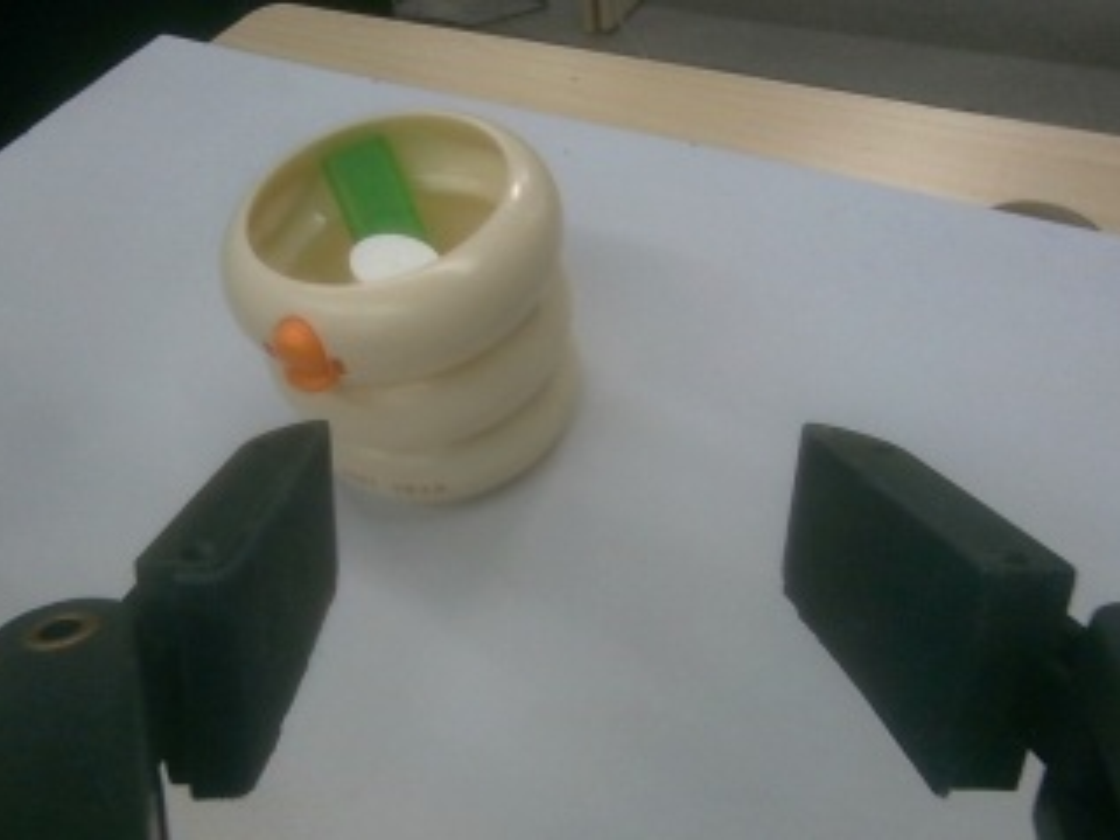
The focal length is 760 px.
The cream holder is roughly 9.6 cm across.
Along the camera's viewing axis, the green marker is 21.9 cm out.
